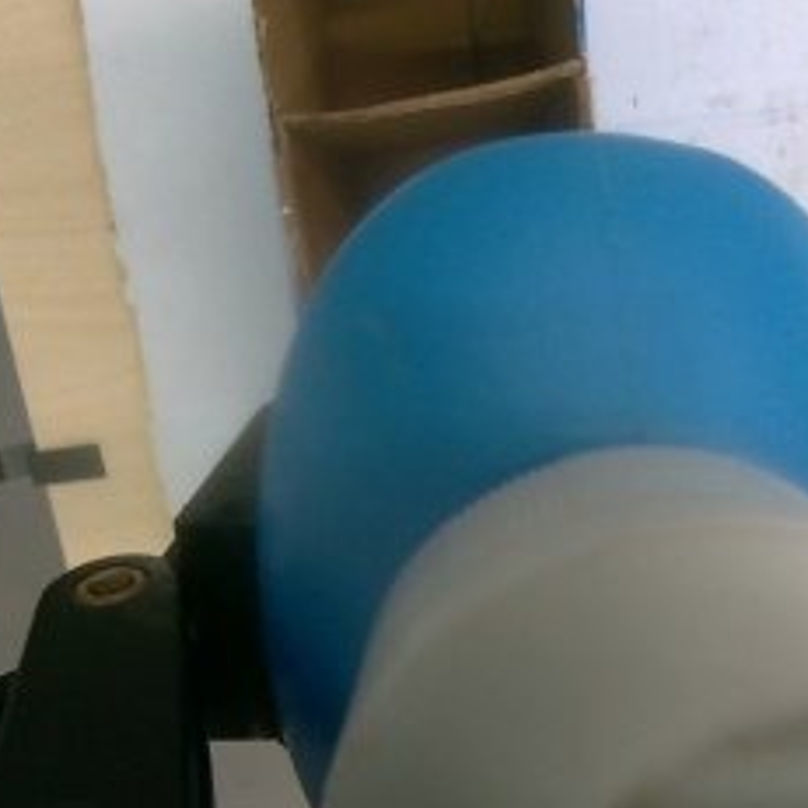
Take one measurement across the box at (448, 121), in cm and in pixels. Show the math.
Real size ≈ 9.8 cm
Endpoints: (273, 148), (584, 101)
Size in pixels = √((584 - 273)² + (148 - 101)²) = 315 px
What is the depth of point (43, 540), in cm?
117.7
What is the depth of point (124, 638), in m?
0.08
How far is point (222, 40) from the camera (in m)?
0.39
